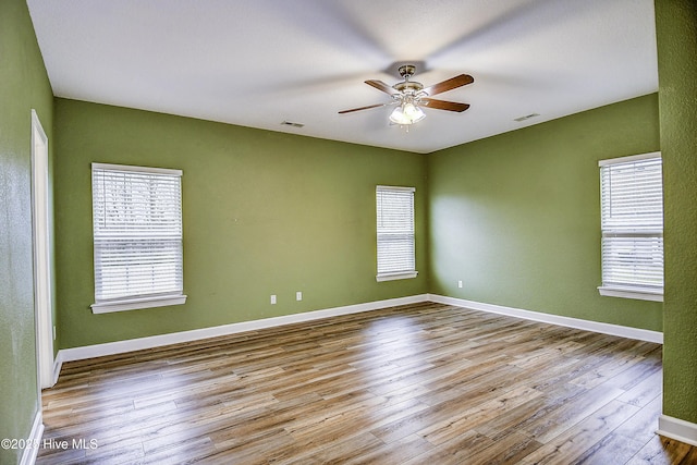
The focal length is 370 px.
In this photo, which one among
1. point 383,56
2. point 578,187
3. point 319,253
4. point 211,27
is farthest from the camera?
point 319,253

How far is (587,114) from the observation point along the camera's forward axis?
4727 mm

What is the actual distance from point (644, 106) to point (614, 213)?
4.09 feet

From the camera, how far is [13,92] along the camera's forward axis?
2.07m

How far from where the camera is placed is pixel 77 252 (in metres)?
4.02

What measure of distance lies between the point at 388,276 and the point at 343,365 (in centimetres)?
292

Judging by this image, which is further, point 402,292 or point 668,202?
point 402,292

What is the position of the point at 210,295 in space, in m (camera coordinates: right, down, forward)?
(-1.76, 0.81, 4.79)

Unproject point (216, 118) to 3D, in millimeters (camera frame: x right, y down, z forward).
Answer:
(-1677, -1449, 4738)

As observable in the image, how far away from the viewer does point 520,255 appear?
219 inches

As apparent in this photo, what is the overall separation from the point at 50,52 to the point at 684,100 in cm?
451

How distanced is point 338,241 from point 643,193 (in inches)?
156

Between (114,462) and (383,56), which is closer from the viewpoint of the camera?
(114,462)

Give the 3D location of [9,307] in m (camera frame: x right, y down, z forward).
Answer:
(-1.71, 0.38, 1.88)

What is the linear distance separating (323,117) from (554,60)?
2584mm

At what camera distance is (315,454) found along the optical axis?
7.28ft

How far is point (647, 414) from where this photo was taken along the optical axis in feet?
8.57

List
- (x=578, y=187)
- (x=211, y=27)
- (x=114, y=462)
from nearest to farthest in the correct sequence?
(x=114, y=462)
(x=211, y=27)
(x=578, y=187)

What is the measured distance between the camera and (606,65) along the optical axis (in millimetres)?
3416

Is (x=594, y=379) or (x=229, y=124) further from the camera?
(x=229, y=124)

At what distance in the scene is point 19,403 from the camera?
2.00 m

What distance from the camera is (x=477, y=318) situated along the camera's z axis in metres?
5.53

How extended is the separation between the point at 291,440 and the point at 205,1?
112 inches
